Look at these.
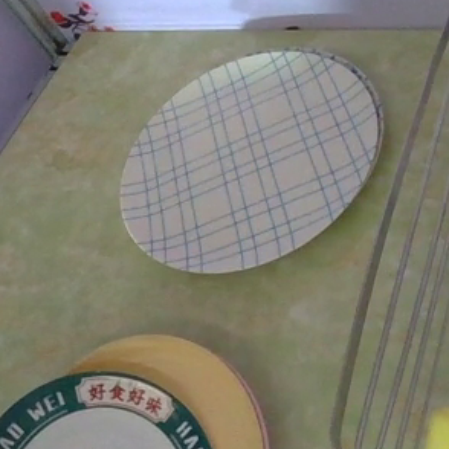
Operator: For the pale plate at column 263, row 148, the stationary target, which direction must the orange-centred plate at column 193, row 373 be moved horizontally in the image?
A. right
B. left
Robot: A.
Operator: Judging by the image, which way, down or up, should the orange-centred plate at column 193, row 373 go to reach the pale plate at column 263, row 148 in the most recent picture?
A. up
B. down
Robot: A.
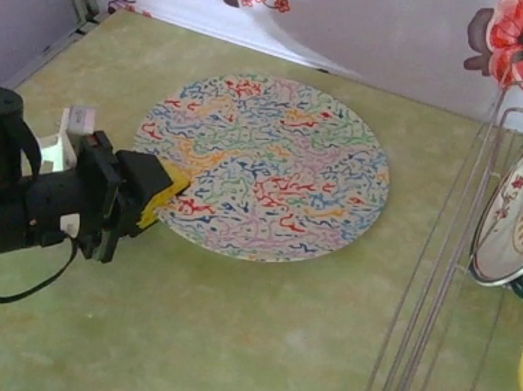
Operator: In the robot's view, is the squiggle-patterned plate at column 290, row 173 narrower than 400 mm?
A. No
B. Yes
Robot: B.
